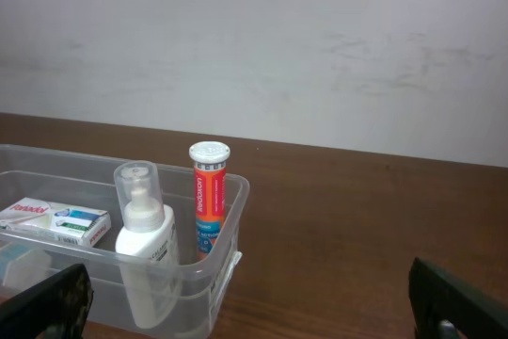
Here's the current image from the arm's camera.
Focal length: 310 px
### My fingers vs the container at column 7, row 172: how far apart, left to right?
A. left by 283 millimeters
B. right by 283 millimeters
A. left by 283 millimeters

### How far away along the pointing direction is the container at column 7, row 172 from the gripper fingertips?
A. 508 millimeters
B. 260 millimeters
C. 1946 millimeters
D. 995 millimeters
B. 260 millimeters

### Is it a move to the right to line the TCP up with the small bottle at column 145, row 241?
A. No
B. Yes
A. No

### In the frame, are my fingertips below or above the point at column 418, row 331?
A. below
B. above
B. above

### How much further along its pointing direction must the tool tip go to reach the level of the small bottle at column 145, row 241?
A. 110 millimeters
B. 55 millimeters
A. 110 millimeters

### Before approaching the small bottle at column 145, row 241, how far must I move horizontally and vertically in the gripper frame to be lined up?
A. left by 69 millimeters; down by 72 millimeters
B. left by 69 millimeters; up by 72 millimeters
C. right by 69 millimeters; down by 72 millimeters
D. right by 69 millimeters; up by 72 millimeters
A. left by 69 millimeters; down by 72 millimeters

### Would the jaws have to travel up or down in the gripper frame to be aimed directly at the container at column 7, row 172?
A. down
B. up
A. down

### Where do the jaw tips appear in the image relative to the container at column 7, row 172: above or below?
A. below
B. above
A. below

